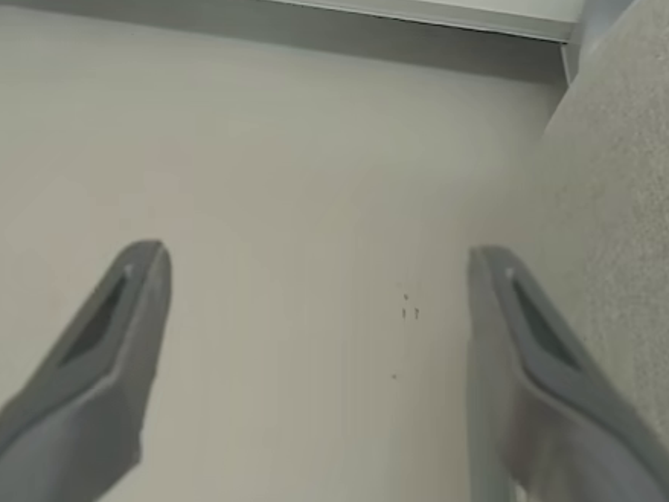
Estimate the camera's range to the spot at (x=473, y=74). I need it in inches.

26.7in.

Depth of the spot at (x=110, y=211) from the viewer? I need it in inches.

21.2in.

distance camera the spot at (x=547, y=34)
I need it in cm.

62.8cm.

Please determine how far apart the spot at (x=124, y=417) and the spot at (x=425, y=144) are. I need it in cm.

55.2cm.

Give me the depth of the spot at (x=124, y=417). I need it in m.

0.087m.

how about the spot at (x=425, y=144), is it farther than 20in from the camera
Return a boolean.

True

